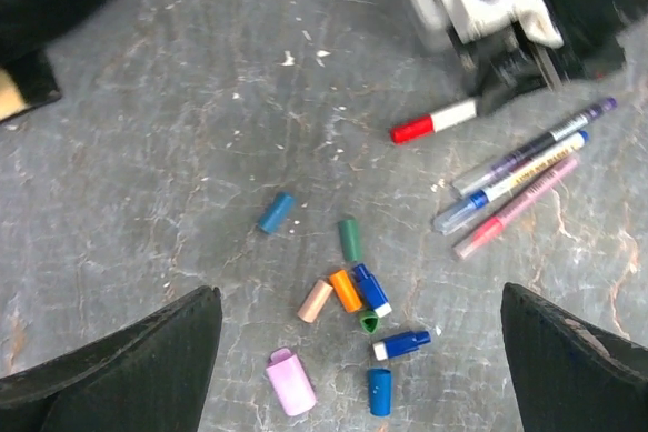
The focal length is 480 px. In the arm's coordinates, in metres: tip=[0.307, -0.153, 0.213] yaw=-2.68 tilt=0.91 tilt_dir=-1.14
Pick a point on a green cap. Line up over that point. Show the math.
Green cap: at (349, 234)
Where the gripper would land: (348, 267)
Offset right in the image ≈ 0.000 m
Offset up in the image ≈ 0.023 m
Image right, in the arm's axes = (cos(yaw), sin(yaw)) = (cos(-2.68), sin(-2.68)) = (-0.895, -0.445)
Image up, in the arm's axes = (-sin(yaw), cos(yaw)) = (0.445, -0.895)
Move = offset right · image right + offset up · image up = 0.000 · (-0.895, -0.445) + 0.023 · (0.445, -0.895) = (0.010, -0.021) m
New position = tip + move = (0.307, -0.153) + (0.010, -0.021) = (0.317, -0.174) m
Distance to move = √(0.010² + (-0.021)²) = 0.023 m
Lined up to begin with (within 0.02 m)? 0.023 ≥ 0.02, so no
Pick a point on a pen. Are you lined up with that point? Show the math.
Pen: at (457, 214)
Where the gripper would land: (348, 267)
Offset right in the image ≈ 0.079 m
Offset up in the image ≈ 0.038 m
Image right, in the arm's axes = (cos(yaw), sin(yaw)) = (cos(-2.68), sin(-2.68)) = (-0.895, -0.445)
Image up, in the arm's axes = (-sin(yaw), cos(yaw)) = (0.445, -0.895)
Move = offset right · image right + offset up · image up = 0.079 · (-0.895, -0.445) + 0.038 · (0.445, -0.895) = (-0.054, -0.069) m
New position = tip + move = (0.307, -0.153) + (-0.054, -0.069) = (0.253, -0.222) m
Distance to move = √((-0.054)² + (-0.069)²) = 0.088 m
Lined up (within 0.02 m)? 0.088 ≥ 0.02, so no
